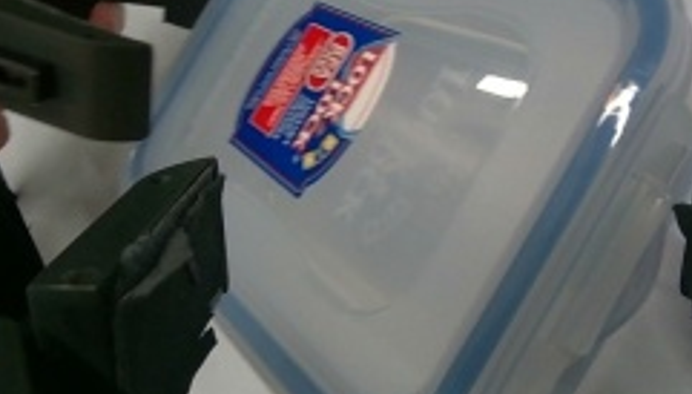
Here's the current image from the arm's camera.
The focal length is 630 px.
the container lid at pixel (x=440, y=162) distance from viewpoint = 101 millimetres
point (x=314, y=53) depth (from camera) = 131 millimetres
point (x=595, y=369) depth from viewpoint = 124 millimetres
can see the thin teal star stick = NO
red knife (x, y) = red knife not found
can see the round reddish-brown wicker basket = NO
